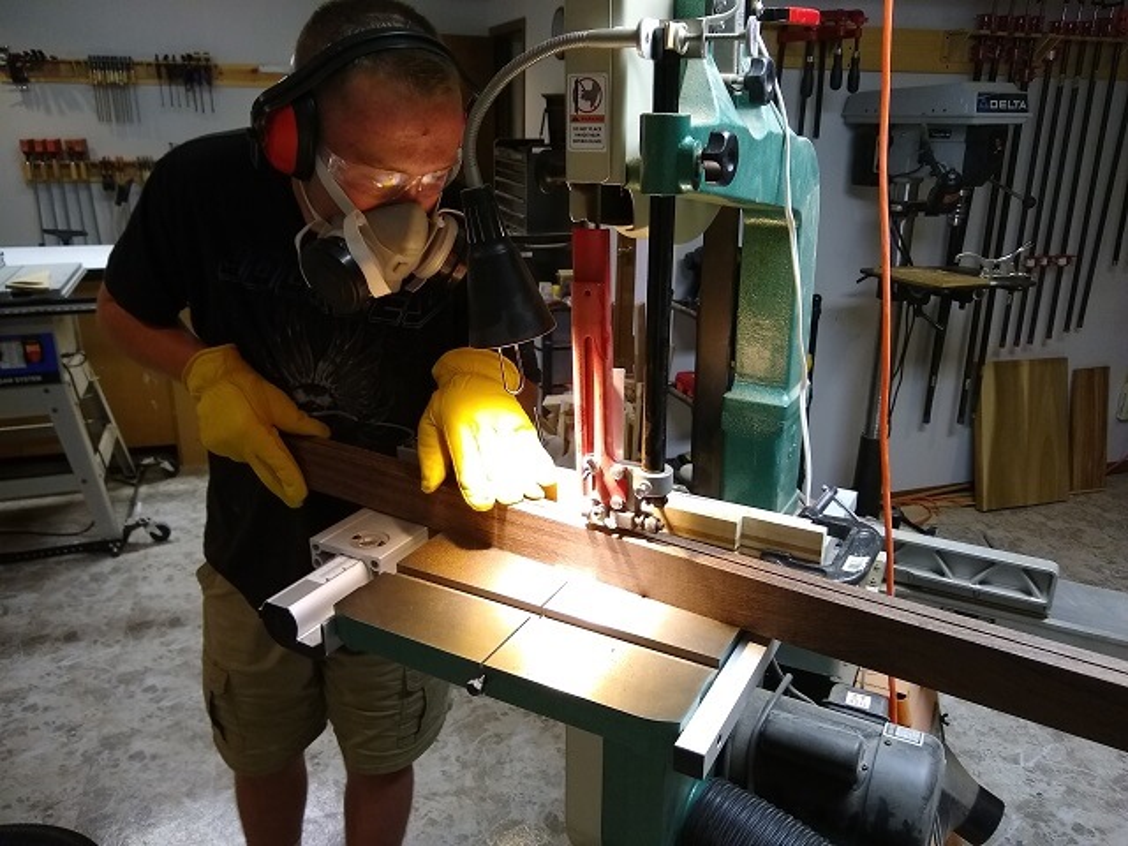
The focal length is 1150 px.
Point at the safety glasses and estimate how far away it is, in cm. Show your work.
Pixel: (386, 180)
Edges: (333, 177), (448, 184)
Size in pixels = sqrt((448 - 333)**2 + (184 - 177)**2) = 115 px
Real size ~ 12.3 cm
Distance from the camera = focal length * real size / size in pixels = 1150 * 12.3 / 115 = 123.0 cm
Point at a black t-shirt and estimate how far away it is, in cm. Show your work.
Pixel: (279, 335)
Edges: (194, 141), (342, 515)
Size in pixels = sqrt((342 - 194)**2 + (515 - 141)**2) = 402 px
Real size ~ 49.9 cm
Distance from the camera = focal length * real size / size in pixels = 1150 * 49.9 / 402 = 142.7 cm
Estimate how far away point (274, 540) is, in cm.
144.2
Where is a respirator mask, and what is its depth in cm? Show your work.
Pixel: (374, 249)
Edges: (295, 247), (464, 251)
Size in pixels = sqrt((464 - 295)**2 + (251 - 247)**2) = 169 px
Real size ~ 18.1 cm
Distance from the camera = focal length * real size / size in pixels = 1150 * 18.1 / 169 = 123.2 cm
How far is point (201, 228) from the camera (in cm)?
140.0
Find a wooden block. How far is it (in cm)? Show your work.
Pixel: (742, 527)
Edges: (663, 512), (823, 543)
Size in pixels = sqrt((823 - 663)**2 + (543 - 512)**2) = 163 px
Real size ~ 16.6 cm
Distance from the camera = focal length * real size / size in pixels = 1150 * 16.6 / 163 = 117.1 cm
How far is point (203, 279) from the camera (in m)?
1.448
